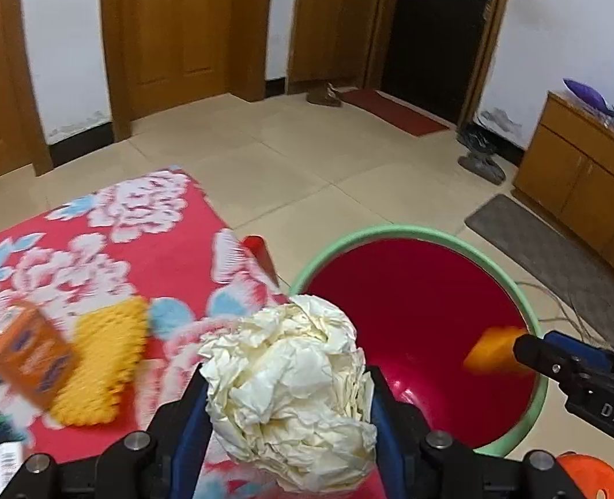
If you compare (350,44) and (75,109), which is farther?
(350,44)

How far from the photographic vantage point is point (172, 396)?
0.188 m

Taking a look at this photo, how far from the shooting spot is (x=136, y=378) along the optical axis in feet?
0.633

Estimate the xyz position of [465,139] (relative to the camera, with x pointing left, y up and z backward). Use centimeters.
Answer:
(-99.1, 70.5, -199.7)

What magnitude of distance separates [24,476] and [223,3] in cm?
234.8

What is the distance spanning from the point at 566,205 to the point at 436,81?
4.519 ft

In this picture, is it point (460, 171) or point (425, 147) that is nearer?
point (460, 171)

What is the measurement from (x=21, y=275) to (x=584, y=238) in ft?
6.263

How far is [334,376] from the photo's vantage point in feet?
0.318

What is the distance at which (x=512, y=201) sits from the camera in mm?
1557

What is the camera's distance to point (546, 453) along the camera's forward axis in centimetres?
6.2

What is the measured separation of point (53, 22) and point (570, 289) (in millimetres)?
2416

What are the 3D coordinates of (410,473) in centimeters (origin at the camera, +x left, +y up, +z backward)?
(-2.4, -5.0, -6.7)

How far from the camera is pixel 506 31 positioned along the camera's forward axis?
160.4 centimetres

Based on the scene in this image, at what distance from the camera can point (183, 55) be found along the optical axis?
5.882ft

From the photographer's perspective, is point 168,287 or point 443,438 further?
point 168,287

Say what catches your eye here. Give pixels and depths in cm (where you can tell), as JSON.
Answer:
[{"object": "bin", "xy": [419, 235], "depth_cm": 35.7}, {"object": "yellow foam net", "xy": [105, 362]}, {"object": "desk", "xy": [125, 224], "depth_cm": 30.1}, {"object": "orange box", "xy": [30, 356], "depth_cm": 14.5}]

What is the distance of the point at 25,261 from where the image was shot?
0.828 ft
